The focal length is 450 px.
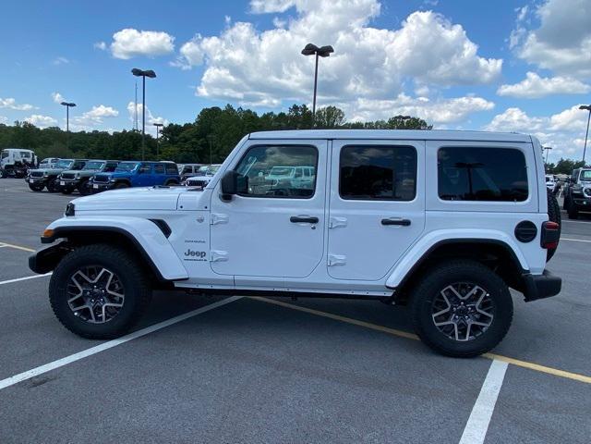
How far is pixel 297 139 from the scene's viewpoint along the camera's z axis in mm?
4117

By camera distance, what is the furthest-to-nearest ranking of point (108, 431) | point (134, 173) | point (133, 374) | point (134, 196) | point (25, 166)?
1. point (25, 166)
2. point (134, 173)
3. point (134, 196)
4. point (133, 374)
5. point (108, 431)

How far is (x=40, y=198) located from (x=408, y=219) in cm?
2087

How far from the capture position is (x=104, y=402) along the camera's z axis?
124 inches

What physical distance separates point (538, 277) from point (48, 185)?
1034 inches

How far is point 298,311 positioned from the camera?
5.22 meters

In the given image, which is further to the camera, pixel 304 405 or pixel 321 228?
pixel 321 228

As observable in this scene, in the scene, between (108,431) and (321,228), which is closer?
(108,431)

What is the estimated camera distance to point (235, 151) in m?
4.15

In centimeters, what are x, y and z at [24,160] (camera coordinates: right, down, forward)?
(-2617, -593, 4359)

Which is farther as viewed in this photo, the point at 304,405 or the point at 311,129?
the point at 311,129

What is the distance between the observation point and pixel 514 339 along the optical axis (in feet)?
14.9

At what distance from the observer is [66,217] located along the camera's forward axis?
4.27 meters

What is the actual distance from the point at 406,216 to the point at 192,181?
1242 centimetres

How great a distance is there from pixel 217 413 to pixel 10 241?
812cm

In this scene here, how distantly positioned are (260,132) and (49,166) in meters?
29.3

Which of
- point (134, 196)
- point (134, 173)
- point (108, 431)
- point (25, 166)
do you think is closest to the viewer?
point (108, 431)

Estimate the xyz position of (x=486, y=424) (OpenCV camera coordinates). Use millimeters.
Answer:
(1268, 1342, 3002)

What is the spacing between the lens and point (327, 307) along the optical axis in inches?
213

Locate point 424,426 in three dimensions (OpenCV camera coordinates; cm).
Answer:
(84, 134, 295)

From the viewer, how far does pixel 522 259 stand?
3900 mm

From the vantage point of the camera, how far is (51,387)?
334 cm

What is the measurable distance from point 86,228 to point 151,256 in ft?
2.18
